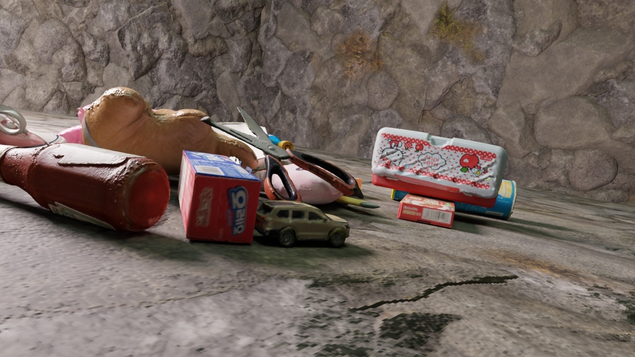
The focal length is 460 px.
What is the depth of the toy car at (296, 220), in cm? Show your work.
Edges: (255, 223), (350, 227)
Physical span ≈ 8.6 cm
Span in the image = √((350 - 255)² + (227 - 223)²) = 95 px
Distance from the camera = focal length × physical span / span in the image = 460 × 8.6 / 95 = 41.6 cm
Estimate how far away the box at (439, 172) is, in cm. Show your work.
Edges: (372, 154), (502, 179)
Physical span ≈ 21.6 cm
Span in the image = √((502 - 372)² + (179 - 154)²) = 132 px
Distance from the camera = focal length × physical span / span in the image = 460 × 21.6 / 132 = 75.3 cm
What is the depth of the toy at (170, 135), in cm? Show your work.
Edges: (85, 110), (258, 164)
Physical span ≈ 24.5 cm
Span in the image = √((258 - 85)² + (164 - 110)²) = 181 px
Distance from the camera = focal length × physical span / span in the image = 460 × 24.5 / 181 = 62.3 cm
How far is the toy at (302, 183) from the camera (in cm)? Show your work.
Edges: (254, 173), (342, 195)
Physical span ≈ 13.1 cm
Span in the image = √((342 - 254)² + (195 - 173)²) = 91 px
Distance from the camera = focal length × physical span / span in the image = 460 × 13.1 / 91 = 66.2 cm
